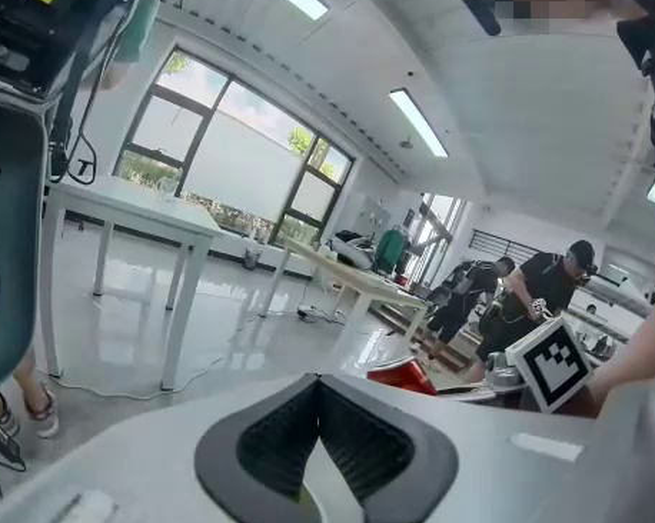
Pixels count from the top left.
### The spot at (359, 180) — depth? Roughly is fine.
Roughly 3.96 meters.

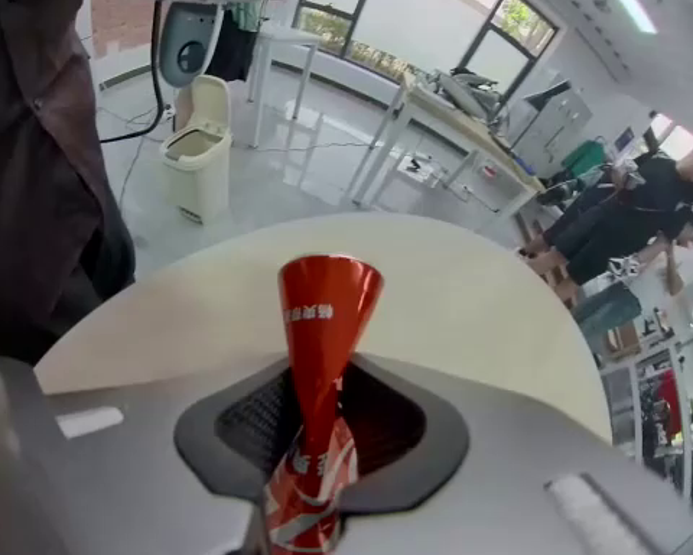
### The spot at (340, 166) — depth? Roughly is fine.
Roughly 1.50 meters.

